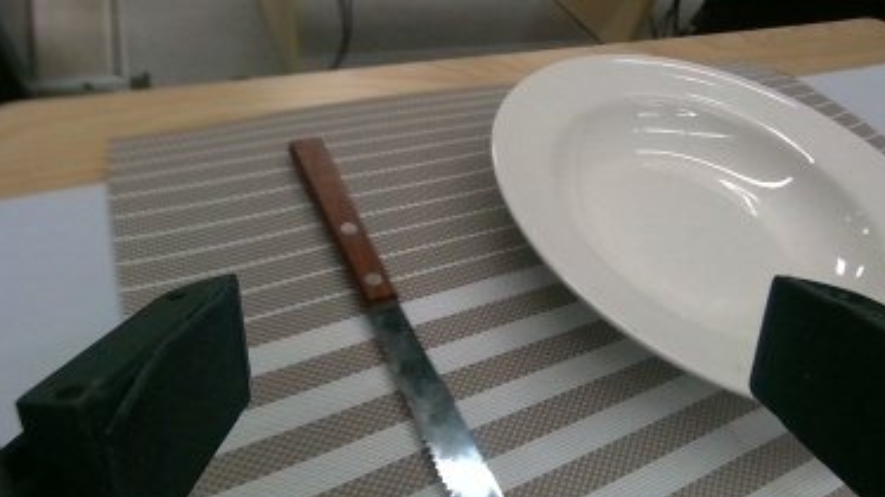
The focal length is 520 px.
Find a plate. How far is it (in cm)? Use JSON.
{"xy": [689, 188], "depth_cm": 26.4}
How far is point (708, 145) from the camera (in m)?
0.275
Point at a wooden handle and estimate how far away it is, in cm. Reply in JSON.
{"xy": [313, 162], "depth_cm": 23.3}
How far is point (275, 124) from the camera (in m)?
0.268
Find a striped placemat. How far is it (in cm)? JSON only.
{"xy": [656, 476], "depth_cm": 17.3}
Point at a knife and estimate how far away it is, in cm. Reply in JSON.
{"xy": [464, 472], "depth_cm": 16.2}
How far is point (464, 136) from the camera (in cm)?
27.8
